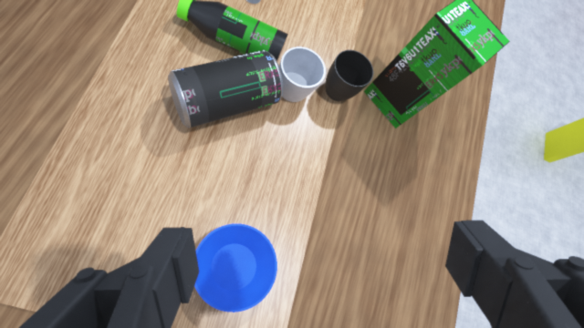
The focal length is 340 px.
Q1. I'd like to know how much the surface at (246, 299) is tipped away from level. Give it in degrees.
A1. 46 degrees.

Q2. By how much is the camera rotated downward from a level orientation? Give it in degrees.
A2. 66 degrees.

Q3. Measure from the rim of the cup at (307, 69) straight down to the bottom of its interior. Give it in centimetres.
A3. 4.7 centimetres.

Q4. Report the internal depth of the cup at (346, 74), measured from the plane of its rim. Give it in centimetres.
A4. 5.4 centimetres.

